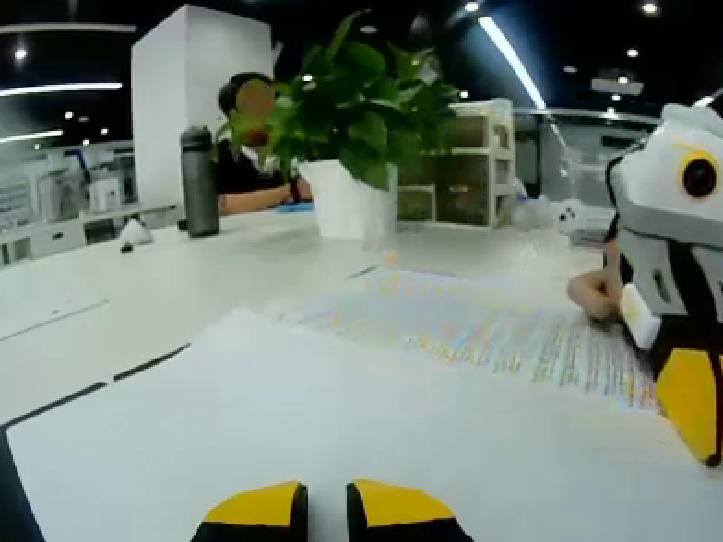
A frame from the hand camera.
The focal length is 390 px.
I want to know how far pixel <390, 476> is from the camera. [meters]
0.123 m.

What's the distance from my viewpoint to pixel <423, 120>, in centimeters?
55.6 cm.

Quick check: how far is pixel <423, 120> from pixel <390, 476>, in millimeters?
532 mm.

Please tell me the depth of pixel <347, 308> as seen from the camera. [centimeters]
29.4 cm.

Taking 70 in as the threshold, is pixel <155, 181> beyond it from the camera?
Yes.

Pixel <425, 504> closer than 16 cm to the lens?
Yes.

